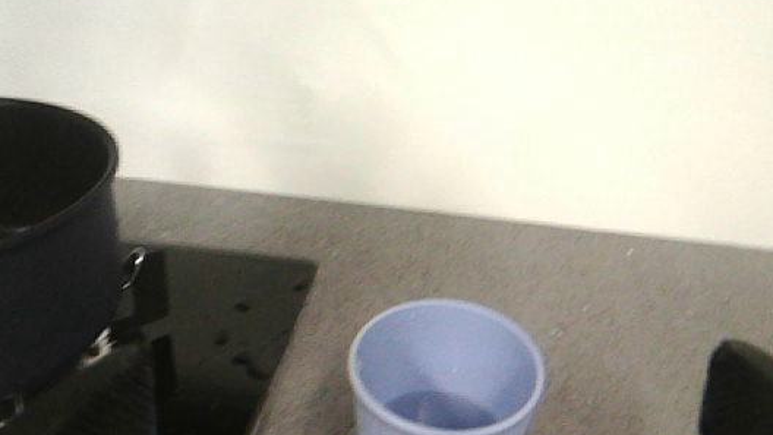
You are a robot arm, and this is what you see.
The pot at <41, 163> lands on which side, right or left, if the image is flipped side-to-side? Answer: Right
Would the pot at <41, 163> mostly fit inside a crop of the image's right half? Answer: No
